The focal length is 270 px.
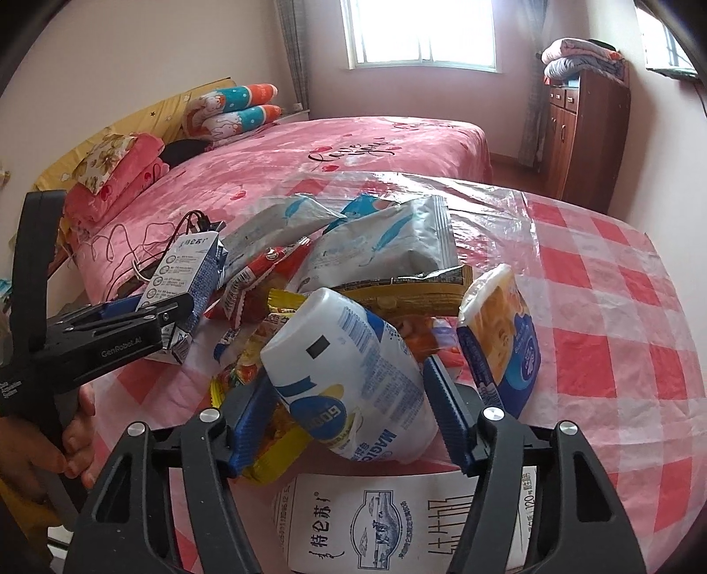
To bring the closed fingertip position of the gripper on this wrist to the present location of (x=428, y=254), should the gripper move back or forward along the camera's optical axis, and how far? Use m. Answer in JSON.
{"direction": "forward", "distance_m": 0.028}

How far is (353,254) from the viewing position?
19.5 cm

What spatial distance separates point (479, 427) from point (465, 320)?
0.179 feet

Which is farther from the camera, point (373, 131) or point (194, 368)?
point (373, 131)

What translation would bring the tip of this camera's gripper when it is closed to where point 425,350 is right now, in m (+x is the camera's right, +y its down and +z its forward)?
(0.037, -0.005, 0.015)

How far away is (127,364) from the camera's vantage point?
185 millimetres

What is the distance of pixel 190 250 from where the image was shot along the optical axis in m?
0.220

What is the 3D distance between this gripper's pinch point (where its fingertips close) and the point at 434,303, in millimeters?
50

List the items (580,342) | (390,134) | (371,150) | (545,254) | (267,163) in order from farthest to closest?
(390,134)
(267,163)
(371,150)
(545,254)
(580,342)

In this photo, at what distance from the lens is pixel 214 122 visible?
1.447 metres

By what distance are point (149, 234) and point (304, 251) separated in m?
0.799

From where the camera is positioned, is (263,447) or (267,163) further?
(267,163)

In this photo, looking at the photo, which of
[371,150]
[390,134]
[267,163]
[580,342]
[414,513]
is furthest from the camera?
[390,134]

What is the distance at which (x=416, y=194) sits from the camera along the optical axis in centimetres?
33.6

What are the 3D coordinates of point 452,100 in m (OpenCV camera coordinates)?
(0.853, -1.696, 1.857)

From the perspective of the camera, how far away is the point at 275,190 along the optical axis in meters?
0.405

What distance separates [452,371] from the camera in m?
0.136

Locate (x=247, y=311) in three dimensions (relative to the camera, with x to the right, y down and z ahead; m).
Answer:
(-0.069, 0.012, 0.164)

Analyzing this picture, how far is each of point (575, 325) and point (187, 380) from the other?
307 millimetres

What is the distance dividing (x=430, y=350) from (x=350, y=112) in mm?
2895

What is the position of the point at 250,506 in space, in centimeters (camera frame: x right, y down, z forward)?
(-5.9, 11.9, 10.8)

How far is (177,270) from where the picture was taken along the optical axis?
0.205m

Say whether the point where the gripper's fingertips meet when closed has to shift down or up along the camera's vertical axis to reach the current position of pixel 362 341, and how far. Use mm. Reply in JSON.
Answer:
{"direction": "up", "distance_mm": 19}

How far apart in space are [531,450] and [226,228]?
0.391m

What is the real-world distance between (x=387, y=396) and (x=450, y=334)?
0.221ft

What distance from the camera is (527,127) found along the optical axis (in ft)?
5.360
